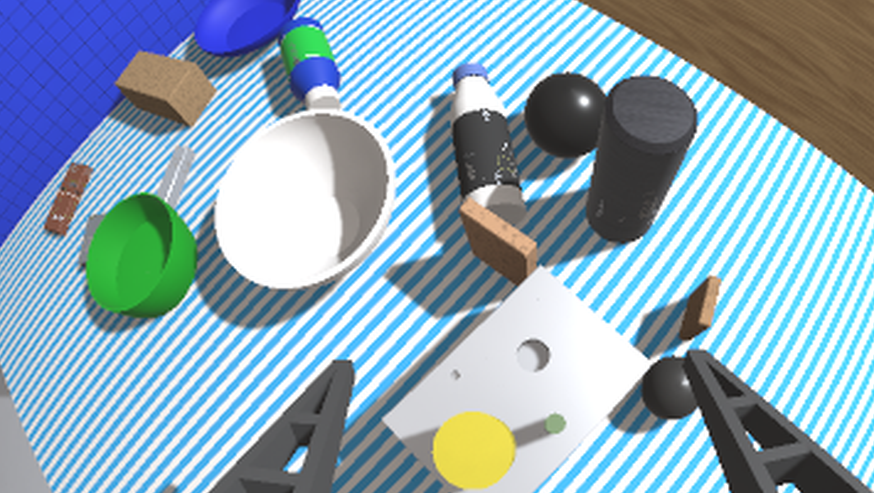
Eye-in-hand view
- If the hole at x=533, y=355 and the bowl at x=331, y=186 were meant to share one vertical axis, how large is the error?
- 19.4 cm
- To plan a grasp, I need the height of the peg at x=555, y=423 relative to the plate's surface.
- 3.1 cm
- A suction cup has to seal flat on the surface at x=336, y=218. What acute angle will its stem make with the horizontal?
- 90 degrees
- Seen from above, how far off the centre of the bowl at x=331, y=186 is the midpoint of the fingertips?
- 21.0 cm
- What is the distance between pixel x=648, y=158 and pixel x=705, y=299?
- 10.4 cm
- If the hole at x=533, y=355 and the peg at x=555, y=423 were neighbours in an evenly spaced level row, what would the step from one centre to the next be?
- 4.1 cm
